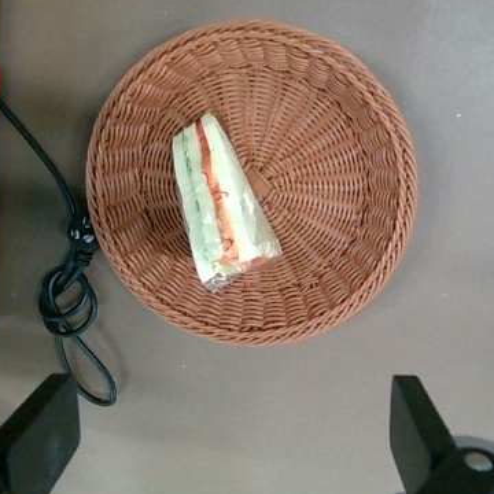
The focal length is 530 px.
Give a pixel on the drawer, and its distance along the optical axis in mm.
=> drawer not visible
Locate the sandwich with one point.
=> [218, 206]
